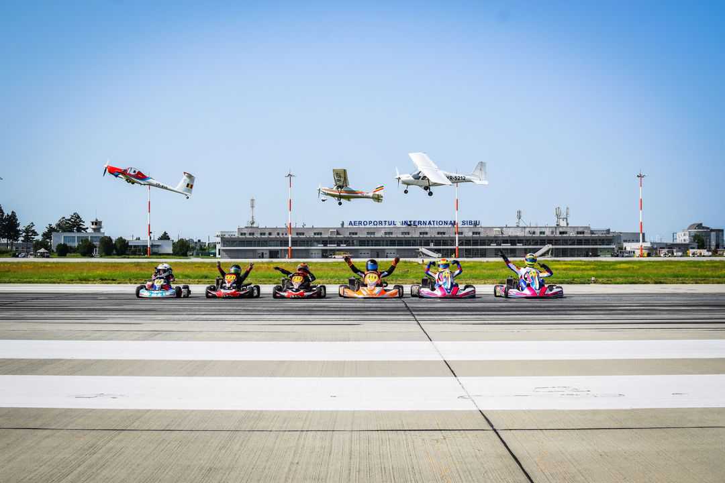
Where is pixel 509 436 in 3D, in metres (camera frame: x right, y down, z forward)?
(1.54, 2.05, 5.78)

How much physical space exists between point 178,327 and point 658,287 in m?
26.8

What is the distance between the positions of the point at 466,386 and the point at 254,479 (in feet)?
12.6

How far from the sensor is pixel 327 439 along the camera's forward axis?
18.8 ft

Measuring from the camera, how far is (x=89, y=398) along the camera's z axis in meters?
7.23

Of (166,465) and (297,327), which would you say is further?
(297,327)

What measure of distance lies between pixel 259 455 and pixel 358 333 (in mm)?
7540

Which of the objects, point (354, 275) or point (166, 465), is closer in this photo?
point (166, 465)

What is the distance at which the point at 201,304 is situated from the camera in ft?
67.2

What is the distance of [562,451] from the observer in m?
5.41

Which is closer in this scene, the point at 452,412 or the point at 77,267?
the point at 452,412

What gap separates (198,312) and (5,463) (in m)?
12.7

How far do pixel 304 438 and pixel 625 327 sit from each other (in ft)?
35.7

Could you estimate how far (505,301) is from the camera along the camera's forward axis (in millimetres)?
21828

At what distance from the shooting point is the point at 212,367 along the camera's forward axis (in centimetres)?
913

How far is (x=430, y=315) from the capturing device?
16688 mm

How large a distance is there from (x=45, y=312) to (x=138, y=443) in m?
14.2

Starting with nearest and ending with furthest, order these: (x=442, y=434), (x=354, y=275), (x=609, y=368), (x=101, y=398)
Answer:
(x=442, y=434) < (x=101, y=398) < (x=609, y=368) < (x=354, y=275)

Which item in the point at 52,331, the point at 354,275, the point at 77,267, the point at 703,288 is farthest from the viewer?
the point at 77,267

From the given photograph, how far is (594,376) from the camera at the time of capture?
8.46 m

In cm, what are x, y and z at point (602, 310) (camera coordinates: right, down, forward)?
(792, 227, 1817)

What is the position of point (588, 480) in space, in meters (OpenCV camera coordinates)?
(1.96, 2.08, 4.79)

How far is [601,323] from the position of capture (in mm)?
14766
